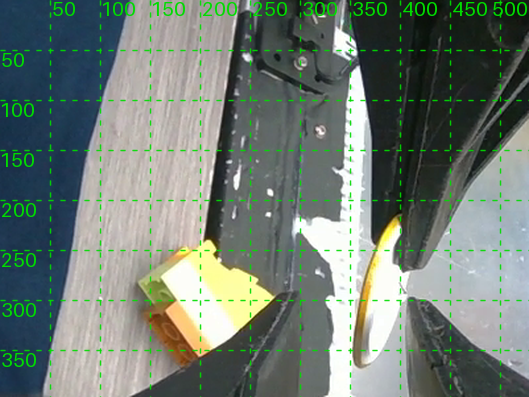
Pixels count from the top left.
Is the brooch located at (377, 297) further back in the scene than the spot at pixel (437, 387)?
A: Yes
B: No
A
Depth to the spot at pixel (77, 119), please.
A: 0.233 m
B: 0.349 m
B
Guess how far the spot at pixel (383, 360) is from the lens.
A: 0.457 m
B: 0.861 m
A
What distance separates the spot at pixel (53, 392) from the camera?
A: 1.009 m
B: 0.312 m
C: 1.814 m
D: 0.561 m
B
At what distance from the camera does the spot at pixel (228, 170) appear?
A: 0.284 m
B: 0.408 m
B
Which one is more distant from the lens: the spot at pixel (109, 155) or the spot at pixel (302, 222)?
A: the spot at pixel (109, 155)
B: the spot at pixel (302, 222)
B
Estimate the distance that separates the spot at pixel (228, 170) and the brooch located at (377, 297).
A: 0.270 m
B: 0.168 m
A
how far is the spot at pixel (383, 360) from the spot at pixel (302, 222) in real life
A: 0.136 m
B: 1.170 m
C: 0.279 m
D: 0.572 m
A
